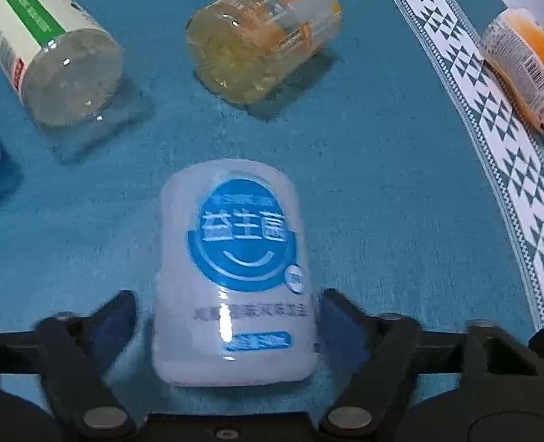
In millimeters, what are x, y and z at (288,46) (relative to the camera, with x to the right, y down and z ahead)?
(10, -90, 203)

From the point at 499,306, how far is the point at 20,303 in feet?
0.82

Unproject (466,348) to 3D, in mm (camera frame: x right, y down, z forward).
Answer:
(47, 30, 88)

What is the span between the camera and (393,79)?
0.853 ft

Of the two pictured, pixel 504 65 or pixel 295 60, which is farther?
pixel 504 65

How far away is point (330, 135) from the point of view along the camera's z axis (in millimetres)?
233

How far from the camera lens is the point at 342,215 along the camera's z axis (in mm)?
213

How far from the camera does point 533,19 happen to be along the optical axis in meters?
0.23

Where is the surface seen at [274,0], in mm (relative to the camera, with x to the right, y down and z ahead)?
(4, -114, 195)

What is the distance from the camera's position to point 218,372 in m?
0.12

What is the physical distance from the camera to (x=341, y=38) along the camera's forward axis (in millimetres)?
272

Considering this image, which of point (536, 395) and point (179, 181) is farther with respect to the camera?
point (179, 181)

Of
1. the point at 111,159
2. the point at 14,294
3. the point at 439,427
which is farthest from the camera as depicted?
the point at 111,159

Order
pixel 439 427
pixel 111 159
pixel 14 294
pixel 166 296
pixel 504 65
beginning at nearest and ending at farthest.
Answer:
1. pixel 439 427
2. pixel 166 296
3. pixel 14 294
4. pixel 111 159
5. pixel 504 65

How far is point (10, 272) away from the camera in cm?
17.8

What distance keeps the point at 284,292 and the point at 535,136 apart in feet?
0.81

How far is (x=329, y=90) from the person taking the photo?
0.814 ft

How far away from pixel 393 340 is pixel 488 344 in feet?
0.09

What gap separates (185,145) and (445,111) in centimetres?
17.1

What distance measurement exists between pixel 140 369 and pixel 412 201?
0.16 metres

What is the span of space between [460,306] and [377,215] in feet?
0.22

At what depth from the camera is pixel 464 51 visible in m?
0.29

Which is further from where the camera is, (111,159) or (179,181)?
(111,159)
